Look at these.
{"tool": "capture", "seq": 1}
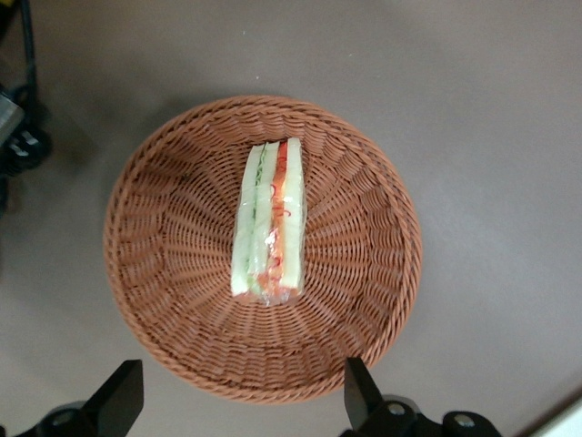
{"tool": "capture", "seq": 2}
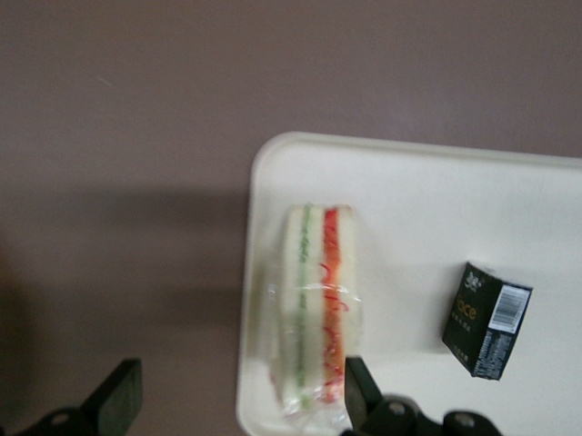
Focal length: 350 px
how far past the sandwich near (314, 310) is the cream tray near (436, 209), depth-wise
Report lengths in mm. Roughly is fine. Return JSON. {"value_mm": 67}
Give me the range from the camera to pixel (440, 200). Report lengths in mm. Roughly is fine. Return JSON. {"value_mm": 282}
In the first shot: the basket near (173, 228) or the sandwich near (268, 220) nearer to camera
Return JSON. {"value": "sandwich"}
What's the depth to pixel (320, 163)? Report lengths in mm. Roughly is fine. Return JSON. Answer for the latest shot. {"value_mm": 278}
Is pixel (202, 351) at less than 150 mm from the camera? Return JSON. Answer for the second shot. {"value": false}
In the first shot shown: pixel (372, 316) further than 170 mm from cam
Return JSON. {"value": true}
